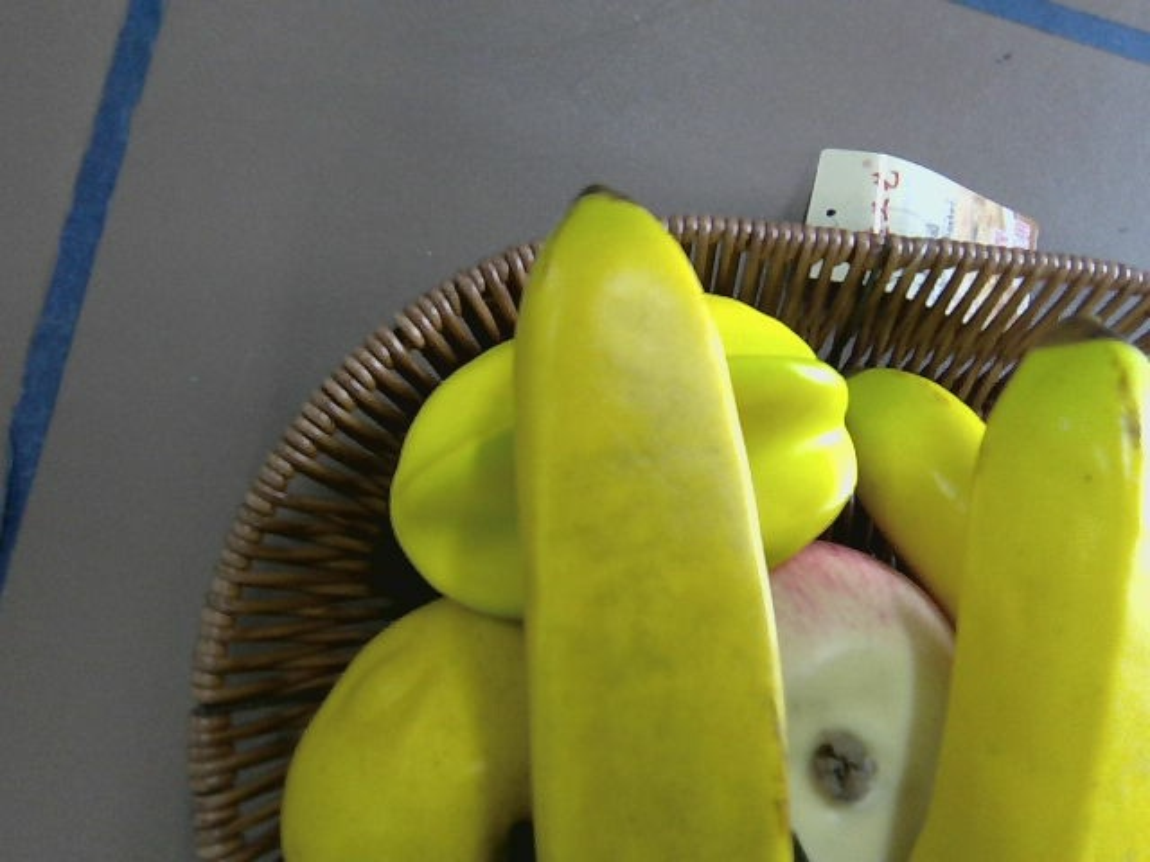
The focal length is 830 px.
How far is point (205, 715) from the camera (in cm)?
17.7
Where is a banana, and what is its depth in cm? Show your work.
Location: (649, 620)
Edge pixels: (524, 536), (755, 521)
Span in pixels = √((755 - 524)² + (536 - 521)²) = 231 px
Physical span ≈ 3.3 cm
Distance from the camera = focal length · physical span / span in pixels = 830 · 3.3 / 231 = 11.9 cm
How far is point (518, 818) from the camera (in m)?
0.146
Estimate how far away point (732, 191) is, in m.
0.241
